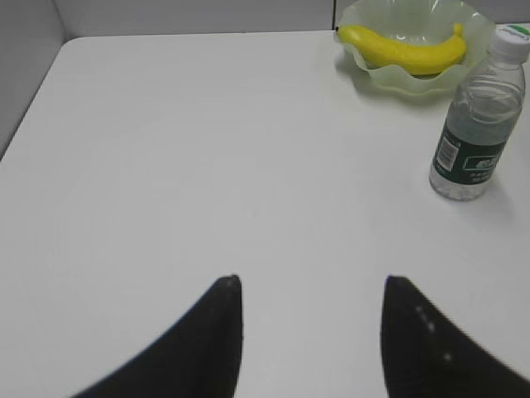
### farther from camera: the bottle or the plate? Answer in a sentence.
Of the pair the bottle and the plate, the one farther out is the plate.

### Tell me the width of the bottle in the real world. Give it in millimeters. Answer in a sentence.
A gripper closing on the bottle needs an opening of about 56 mm.

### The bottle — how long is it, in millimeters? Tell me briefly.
The length of the bottle is about 170 mm.

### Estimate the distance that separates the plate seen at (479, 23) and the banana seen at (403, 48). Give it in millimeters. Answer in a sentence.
The estimated distance from the banana to the plate is 124 mm.

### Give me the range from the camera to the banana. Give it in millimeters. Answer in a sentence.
From the viewpoint of this photo, the banana is 596 mm away.

